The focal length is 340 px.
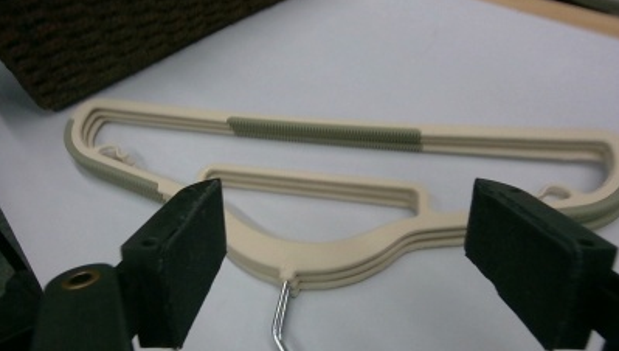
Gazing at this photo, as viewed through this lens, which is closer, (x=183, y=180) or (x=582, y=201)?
(x=582, y=201)

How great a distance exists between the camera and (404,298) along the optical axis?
18.5 cm

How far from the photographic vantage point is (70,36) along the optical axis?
287mm

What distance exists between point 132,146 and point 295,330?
20.0 centimetres

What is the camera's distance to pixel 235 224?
0.707ft

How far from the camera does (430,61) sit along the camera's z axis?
1.063 ft

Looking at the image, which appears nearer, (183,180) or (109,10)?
(183,180)

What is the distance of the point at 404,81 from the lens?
1.008ft

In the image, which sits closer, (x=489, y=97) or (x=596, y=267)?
(x=596, y=267)

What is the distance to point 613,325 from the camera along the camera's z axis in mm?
63

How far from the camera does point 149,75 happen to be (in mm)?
340

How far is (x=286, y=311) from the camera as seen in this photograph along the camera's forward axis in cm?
18.5

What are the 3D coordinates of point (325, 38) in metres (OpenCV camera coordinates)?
(0.017, -0.149, 0.365)

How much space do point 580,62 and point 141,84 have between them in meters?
0.42

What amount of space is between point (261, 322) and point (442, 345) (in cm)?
9.5

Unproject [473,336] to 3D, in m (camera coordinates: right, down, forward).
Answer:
(0.085, 0.083, 0.170)

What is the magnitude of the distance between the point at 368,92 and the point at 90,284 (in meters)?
0.27
